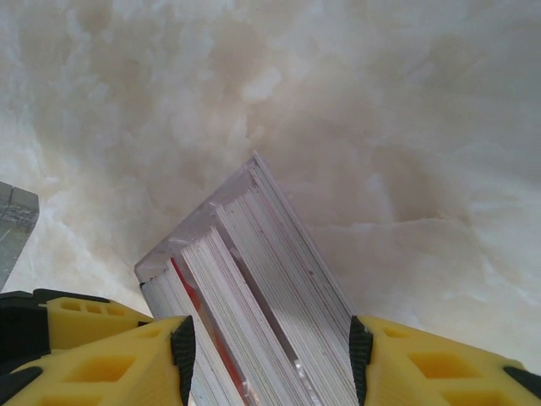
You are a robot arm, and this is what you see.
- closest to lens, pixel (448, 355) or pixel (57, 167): pixel (448, 355)
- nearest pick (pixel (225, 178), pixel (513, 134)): pixel (513, 134)
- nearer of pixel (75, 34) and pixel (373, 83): pixel (373, 83)
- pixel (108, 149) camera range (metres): 0.242
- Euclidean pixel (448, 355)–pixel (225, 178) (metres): 0.156
